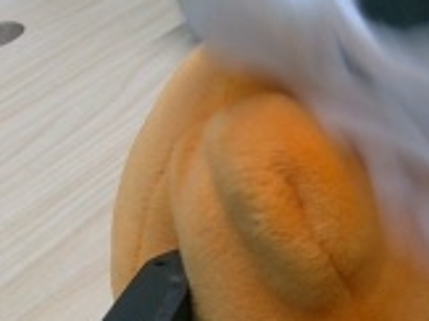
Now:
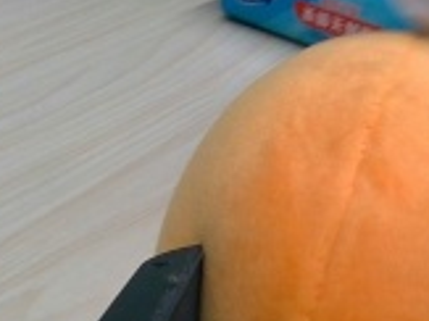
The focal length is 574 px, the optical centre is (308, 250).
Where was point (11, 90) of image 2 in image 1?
out of view
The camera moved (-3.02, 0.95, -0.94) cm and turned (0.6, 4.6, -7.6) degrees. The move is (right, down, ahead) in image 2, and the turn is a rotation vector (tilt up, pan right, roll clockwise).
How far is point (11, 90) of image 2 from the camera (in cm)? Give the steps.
In image 1: out of view, so can't triangulate
Depth by eye ≈ 30.3 cm
